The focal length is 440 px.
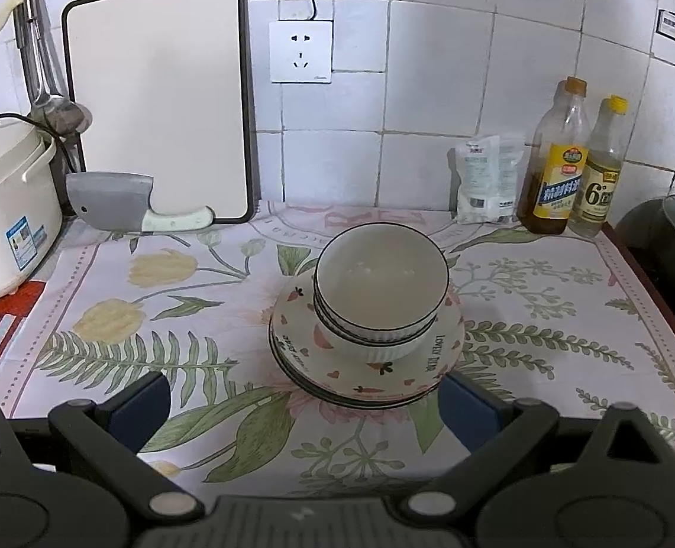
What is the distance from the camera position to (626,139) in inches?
25.90

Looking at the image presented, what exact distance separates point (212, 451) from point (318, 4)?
0.546 meters

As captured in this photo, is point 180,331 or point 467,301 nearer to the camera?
point 180,331

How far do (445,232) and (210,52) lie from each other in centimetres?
42.9

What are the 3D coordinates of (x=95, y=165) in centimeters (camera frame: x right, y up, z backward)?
(-35.7, 16.5, -58.3)

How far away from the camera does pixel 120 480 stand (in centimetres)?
6.3

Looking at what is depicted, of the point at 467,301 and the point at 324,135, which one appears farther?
the point at 324,135

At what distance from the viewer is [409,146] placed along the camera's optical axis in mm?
663

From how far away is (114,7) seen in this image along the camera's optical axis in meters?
0.464

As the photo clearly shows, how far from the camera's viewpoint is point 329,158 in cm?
66.7

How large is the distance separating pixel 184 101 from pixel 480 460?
0.593m

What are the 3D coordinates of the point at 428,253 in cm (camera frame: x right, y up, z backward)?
(9.0, 2.0, -43.7)

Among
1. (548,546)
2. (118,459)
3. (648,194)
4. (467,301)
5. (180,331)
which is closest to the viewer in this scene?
(548,546)

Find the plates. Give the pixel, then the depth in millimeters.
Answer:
[437, 349], 469 millimeters

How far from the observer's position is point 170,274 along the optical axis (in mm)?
552

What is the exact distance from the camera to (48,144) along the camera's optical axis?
1.739ft

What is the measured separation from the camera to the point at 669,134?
2.118ft

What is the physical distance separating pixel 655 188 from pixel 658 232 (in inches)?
6.39
